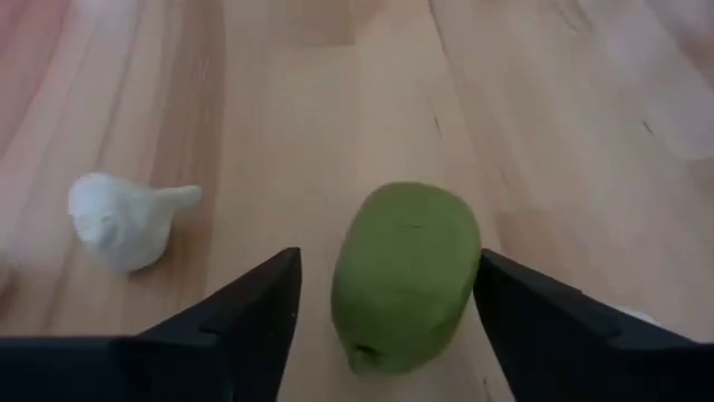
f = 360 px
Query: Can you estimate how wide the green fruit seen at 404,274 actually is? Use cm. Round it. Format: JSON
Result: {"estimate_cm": 3}
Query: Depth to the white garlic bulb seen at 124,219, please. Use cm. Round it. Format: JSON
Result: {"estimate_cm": 11}
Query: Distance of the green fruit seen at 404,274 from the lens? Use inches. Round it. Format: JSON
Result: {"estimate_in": 3}
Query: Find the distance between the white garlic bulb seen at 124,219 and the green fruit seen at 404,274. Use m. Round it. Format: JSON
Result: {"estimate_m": 0.09}
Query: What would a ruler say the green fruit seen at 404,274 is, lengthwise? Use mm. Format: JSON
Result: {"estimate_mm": 52}
